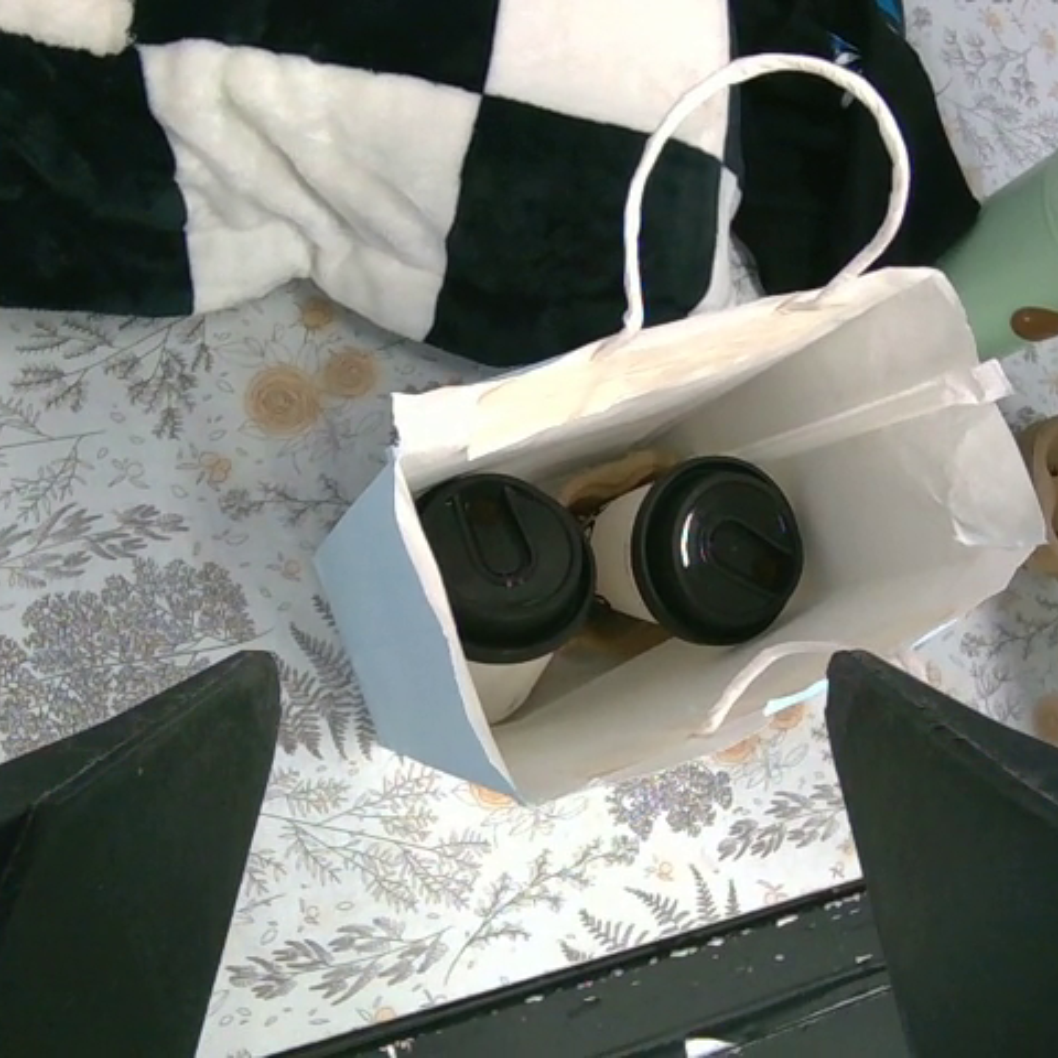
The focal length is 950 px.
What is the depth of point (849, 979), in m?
0.58
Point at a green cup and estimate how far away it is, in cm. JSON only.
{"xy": [1037, 276], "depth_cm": 58.5}
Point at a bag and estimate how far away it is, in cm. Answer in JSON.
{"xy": [823, 384], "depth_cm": 41.3}
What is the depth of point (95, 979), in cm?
9.0
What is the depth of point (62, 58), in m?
0.36
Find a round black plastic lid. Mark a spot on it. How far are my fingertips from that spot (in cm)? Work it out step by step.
Where the fingertips would meet: pixel (557, 659), depth ≈ 14.9 cm
Round black plastic lid: pixel (719, 560), depth ≈ 43.5 cm
Ahead = object depth - fingertip depth = 43.5 - 14.9 = 28.6 cm
Right of the fingertips ≈ 7.0 cm
Down from the fingertips ≈ -0.9 cm
Total distance = √(ahead² + right² + down²) = √(28.6² + 7.0² + (-0.9)²) = 29.5 cm
